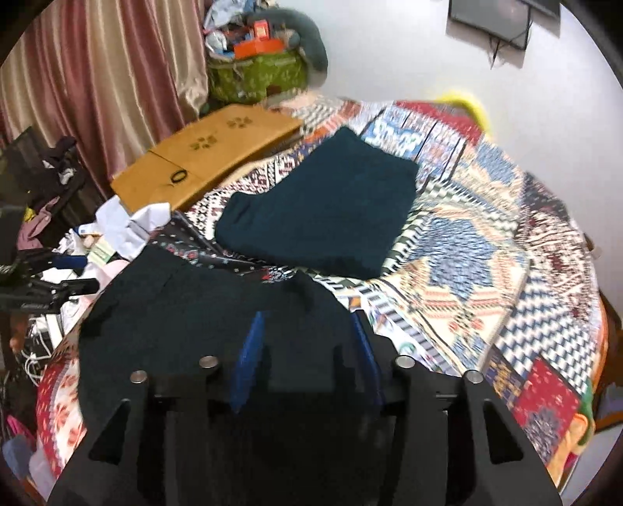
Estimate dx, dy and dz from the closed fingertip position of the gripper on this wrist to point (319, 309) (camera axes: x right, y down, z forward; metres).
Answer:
(0.012, 0.005, 0.063)

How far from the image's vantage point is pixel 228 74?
43.27 inches

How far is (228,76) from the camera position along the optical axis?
1.115m

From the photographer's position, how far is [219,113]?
0.688 metres

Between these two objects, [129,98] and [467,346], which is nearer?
[467,346]

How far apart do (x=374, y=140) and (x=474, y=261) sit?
357 millimetres

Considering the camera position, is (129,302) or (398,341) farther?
(129,302)

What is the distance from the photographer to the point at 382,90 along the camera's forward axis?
1111 millimetres

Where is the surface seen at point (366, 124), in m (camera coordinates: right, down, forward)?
(0.148, -0.317, 0.492)

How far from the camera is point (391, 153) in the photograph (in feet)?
1.369

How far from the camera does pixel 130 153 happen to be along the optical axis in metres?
1.058

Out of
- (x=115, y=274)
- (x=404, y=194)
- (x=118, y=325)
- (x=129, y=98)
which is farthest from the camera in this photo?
(x=129, y=98)

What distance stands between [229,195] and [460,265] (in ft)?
1.175

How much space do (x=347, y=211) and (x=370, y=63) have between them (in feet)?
4.277

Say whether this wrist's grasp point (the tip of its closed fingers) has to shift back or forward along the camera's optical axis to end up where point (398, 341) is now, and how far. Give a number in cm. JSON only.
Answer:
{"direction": "forward", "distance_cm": 6.2}

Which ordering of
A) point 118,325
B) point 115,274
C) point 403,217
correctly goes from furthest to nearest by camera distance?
point 115,274 → point 403,217 → point 118,325

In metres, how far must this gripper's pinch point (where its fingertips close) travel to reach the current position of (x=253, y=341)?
0.041

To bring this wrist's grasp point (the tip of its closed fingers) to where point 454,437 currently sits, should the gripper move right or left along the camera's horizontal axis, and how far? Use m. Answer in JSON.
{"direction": "right", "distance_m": 0.046}

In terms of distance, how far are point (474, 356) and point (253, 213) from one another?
1.159ft

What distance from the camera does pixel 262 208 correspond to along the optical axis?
359mm

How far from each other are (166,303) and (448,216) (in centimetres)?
38.5

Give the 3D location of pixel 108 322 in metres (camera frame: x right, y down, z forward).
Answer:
(-0.248, 0.081, 0.223)

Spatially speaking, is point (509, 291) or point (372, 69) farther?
point (372, 69)

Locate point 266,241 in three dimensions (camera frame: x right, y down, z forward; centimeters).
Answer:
(-4.9, -2.2, 31.8)

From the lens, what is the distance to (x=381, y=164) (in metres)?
0.401

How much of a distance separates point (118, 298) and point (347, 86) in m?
1.587

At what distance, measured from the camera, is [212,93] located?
50.56 inches
